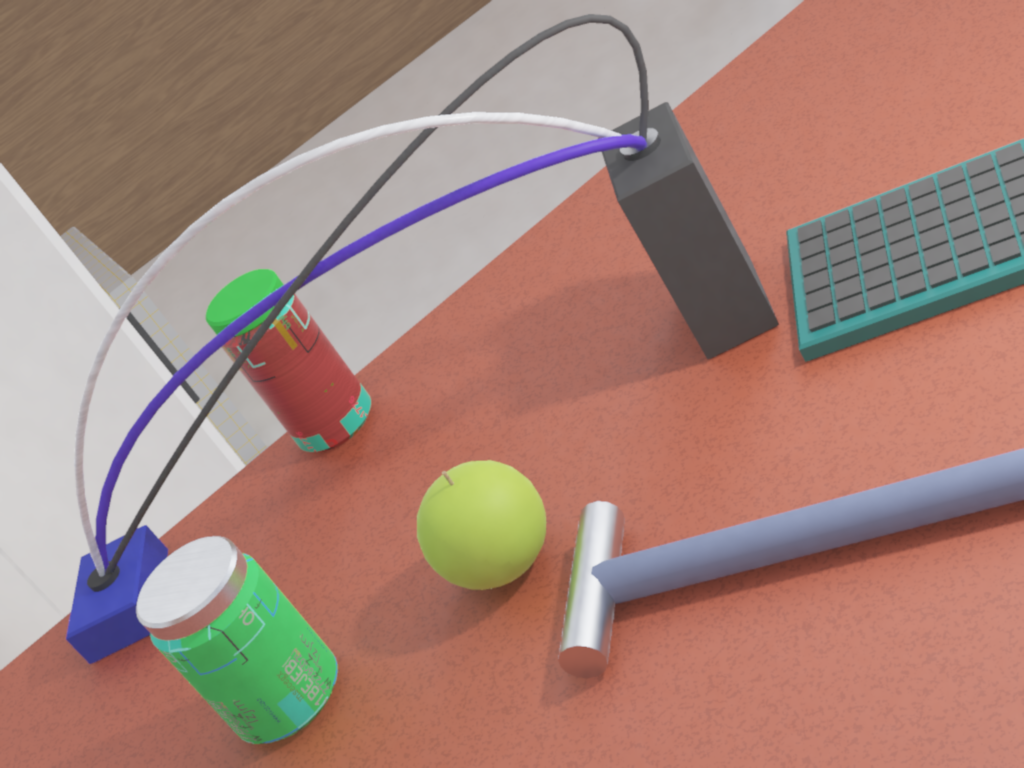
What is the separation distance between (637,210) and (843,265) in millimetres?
141

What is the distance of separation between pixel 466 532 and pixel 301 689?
137 millimetres

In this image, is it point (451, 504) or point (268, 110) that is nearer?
point (451, 504)

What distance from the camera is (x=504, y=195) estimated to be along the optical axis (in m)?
3.45

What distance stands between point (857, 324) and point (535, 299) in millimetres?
300

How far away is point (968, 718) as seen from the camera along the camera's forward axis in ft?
2.55

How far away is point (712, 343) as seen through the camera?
1070 millimetres

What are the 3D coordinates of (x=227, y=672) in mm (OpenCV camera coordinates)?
(-163, 165, 965)

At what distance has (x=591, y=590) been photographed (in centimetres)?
93.1

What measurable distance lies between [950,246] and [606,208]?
334 mm

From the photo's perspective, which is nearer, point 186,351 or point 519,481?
point 519,481

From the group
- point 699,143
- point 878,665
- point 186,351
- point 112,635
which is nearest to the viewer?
point 878,665

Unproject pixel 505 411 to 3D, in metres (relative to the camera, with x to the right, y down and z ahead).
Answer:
(-0.004, 0.019, 1.150)

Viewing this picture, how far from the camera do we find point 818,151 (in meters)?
1.20

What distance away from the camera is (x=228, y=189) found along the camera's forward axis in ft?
13.55

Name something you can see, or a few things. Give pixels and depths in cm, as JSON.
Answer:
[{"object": "jar", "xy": [292, 365], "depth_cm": 117.5}]

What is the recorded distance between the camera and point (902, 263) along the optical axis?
1.02 meters

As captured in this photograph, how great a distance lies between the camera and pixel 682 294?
1.05 meters
